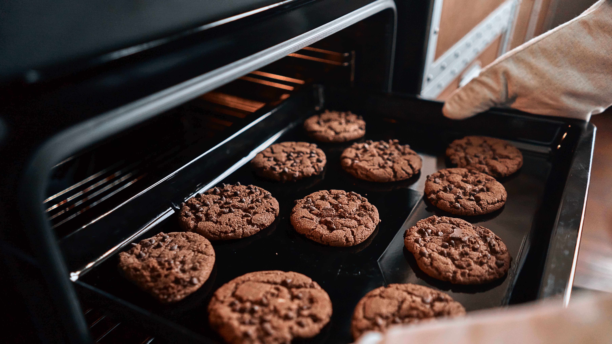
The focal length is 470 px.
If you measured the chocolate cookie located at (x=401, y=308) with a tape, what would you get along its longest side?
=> In real life, the chocolate cookie located at (x=401, y=308) is about 8.0 cm long.
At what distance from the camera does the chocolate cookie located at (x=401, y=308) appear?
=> The distance between the lens and the chocolate cookie located at (x=401, y=308) is 35.9 cm.
